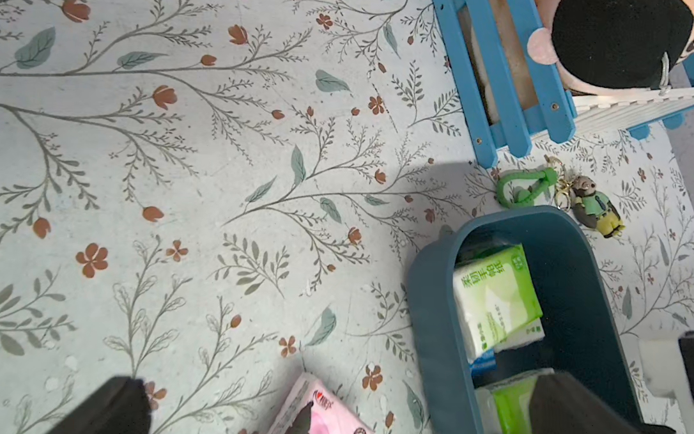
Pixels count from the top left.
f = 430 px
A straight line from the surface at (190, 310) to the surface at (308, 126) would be 15 cm long.
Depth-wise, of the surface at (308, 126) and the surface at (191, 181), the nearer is the surface at (191, 181).
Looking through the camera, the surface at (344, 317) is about 33 cm away.
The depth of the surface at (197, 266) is 28 cm.
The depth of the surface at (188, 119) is 29 cm.
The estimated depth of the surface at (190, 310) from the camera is 28 cm.
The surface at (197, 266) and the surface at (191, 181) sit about 5 cm from each other.
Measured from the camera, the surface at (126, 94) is 28 cm away.
